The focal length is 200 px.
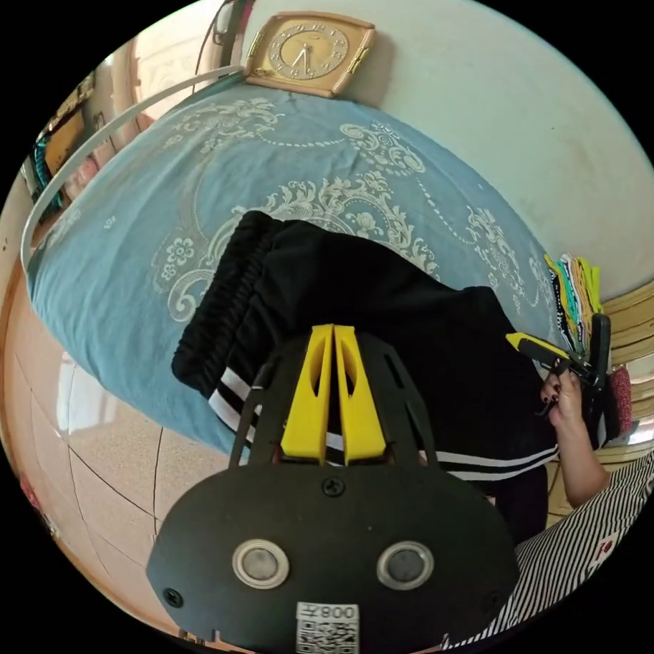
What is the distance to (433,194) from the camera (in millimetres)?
405

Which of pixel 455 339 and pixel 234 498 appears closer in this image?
pixel 234 498

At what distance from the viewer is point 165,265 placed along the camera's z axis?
217 mm

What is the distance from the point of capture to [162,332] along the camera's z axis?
0.199 meters

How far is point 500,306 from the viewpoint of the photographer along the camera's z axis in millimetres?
312

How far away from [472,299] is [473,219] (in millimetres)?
329

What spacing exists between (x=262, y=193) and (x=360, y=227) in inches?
6.85

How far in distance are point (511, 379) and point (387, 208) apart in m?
0.416

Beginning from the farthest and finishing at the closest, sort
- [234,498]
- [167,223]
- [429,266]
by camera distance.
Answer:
[429,266], [167,223], [234,498]

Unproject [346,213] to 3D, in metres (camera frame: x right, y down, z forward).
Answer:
(0.032, -0.195, 0.313)

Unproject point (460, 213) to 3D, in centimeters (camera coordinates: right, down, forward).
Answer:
(35.8, -31.2, 42.1)

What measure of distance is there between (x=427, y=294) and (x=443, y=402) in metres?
0.157

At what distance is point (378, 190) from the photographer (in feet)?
1.150

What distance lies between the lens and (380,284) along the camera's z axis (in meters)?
0.252

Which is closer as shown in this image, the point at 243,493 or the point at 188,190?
the point at 243,493

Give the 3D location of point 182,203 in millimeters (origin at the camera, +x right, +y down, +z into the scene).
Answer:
(-235, -201, 241)

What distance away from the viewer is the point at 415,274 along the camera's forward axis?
0.277 m

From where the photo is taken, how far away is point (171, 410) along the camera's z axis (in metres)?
0.188

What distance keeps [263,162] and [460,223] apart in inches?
18.50

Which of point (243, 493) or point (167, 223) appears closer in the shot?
point (243, 493)

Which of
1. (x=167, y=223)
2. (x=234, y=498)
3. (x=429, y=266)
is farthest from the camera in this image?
(x=429, y=266)

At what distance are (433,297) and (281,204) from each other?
0.901ft

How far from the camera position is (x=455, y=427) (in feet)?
0.775
